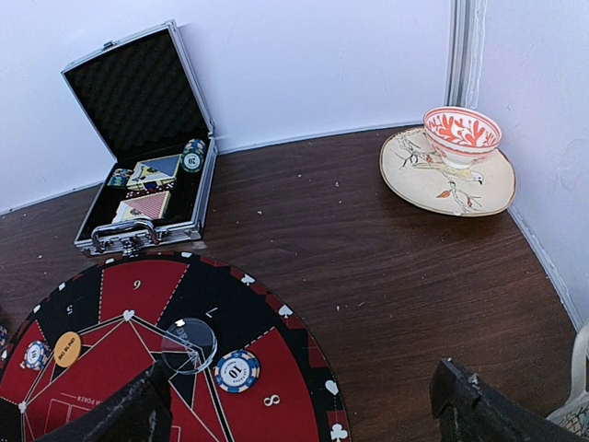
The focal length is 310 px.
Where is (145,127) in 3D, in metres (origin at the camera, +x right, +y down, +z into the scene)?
(-0.265, -0.157, 0.481)

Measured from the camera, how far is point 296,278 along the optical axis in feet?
1.092

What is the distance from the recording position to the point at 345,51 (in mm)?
444

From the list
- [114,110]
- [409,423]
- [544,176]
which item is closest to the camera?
[409,423]

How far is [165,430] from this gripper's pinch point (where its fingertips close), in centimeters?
5.1

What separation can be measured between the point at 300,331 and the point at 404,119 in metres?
0.432

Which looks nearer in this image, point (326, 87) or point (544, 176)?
point (544, 176)

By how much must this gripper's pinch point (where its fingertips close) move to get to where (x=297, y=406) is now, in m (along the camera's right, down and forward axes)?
(-0.003, 0.107, 0.143)

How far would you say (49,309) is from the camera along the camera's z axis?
0.335m

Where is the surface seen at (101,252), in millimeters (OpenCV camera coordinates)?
(-291, 51, 396)

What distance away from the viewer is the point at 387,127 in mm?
529

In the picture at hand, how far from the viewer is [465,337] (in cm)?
25.5

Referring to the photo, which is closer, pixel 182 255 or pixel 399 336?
pixel 399 336

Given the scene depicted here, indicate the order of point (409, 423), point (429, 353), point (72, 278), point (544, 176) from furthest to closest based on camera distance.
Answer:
point (72, 278) → point (544, 176) → point (429, 353) → point (409, 423)

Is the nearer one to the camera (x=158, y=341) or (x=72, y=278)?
(x=158, y=341)

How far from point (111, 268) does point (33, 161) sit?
0.401 metres

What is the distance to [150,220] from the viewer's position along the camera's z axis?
14.33 inches

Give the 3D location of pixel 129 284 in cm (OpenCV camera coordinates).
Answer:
(-21.6, 8.5, 35.1)

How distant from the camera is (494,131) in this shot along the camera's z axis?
1.214 feet

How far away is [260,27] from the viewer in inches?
16.02

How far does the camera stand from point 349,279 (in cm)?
32.3

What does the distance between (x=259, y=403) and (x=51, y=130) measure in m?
0.610

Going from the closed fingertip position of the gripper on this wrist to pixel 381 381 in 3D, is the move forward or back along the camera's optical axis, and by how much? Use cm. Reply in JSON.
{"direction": "forward", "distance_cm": 15.1}

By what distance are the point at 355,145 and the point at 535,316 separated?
0.359 meters

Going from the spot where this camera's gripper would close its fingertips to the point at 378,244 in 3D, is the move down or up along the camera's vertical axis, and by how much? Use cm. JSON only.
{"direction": "up", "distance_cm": 2.5}

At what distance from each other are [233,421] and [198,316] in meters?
0.120

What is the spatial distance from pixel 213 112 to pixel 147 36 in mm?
179
